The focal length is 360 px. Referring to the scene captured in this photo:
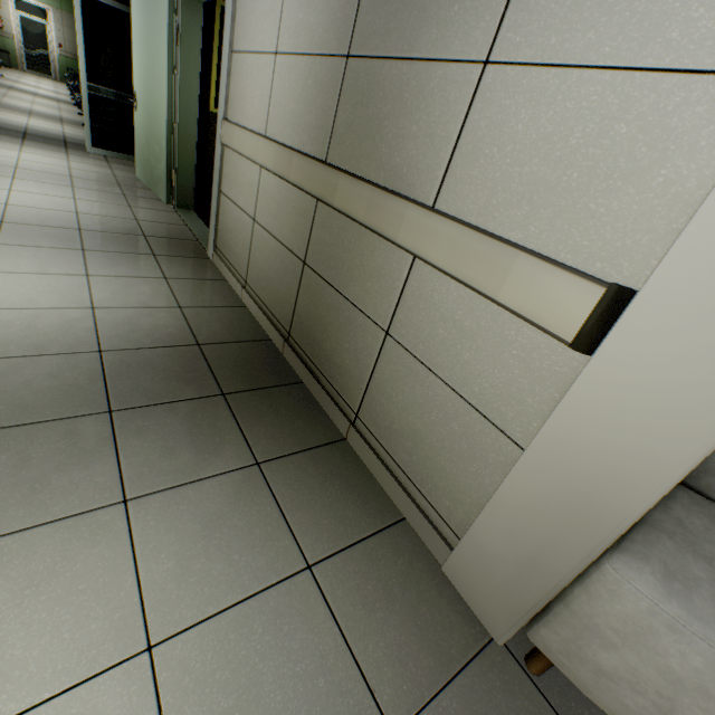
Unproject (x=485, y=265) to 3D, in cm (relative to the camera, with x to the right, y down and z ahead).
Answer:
(40, -29, 112)

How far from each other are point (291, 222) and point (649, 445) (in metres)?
2.02

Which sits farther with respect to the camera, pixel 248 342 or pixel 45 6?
pixel 45 6

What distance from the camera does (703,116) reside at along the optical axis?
75 cm

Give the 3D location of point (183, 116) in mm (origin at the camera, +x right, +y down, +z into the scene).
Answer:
(-1957, -2712, 4027)

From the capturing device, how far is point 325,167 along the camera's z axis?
1749 mm

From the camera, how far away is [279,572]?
1.24 meters

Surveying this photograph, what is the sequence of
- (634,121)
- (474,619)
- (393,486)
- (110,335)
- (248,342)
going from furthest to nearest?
(248,342)
(110,335)
(393,486)
(474,619)
(634,121)

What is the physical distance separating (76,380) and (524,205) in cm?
203

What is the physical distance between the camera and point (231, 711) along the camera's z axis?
924 millimetres

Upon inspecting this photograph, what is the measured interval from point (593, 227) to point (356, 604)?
1.36 m

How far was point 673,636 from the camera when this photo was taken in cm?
86

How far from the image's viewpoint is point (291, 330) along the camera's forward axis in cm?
232

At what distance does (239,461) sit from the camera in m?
1.58

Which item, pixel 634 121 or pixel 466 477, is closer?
pixel 634 121

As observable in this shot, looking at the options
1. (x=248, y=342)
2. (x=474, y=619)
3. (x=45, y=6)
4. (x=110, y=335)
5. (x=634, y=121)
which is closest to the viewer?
(x=634, y=121)

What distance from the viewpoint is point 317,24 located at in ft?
5.84

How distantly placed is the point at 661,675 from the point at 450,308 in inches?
44.5

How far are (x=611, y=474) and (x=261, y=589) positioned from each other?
1.11 metres

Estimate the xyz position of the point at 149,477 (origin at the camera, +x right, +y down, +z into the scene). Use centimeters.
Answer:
(-82, 47, 140)

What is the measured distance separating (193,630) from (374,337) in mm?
1214

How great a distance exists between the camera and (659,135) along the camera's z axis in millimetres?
804
